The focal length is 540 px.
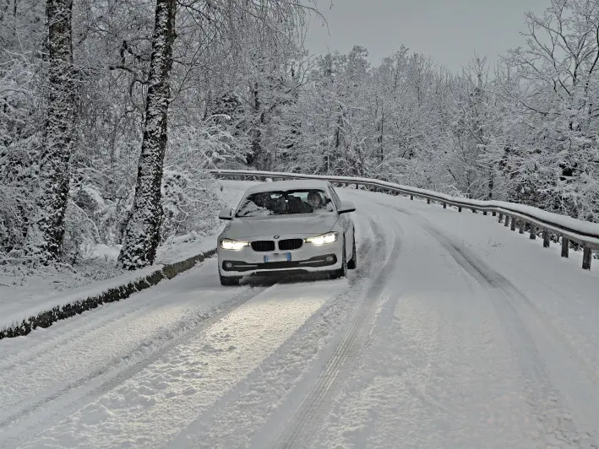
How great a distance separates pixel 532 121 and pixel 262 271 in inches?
820

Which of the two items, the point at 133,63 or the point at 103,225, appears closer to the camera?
the point at 133,63

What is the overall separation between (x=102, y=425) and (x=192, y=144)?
19.7 meters

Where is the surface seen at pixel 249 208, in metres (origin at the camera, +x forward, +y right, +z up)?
(9.40, -0.87, 0.29)

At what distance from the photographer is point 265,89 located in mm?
47621

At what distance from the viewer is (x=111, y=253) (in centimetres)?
1722

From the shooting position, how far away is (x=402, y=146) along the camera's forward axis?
53.6m

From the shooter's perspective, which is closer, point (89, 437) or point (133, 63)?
point (89, 437)

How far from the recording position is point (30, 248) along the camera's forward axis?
31.1ft

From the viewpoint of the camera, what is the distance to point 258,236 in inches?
312

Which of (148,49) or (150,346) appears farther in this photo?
(148,49)

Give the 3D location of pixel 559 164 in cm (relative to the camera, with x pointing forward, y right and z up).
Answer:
(2332, 1130, 263)

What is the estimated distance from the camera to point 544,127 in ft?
76.7

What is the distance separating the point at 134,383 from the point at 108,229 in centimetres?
1636

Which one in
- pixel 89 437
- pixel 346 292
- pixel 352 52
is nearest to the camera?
pixel 89 437

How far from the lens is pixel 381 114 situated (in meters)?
52.0

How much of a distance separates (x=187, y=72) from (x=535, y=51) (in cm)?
1939

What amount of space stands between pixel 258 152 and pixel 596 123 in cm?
3168

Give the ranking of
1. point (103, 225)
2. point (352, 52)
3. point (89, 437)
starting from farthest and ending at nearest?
point (352, 52) → point (103, 225) → point (89, 437)

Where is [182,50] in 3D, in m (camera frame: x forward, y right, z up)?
(11.29, -2.44, 3.65)

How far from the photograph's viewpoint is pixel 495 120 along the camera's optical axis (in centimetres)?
3505

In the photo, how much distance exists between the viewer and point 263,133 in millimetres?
47936

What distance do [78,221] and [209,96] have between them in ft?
13.0
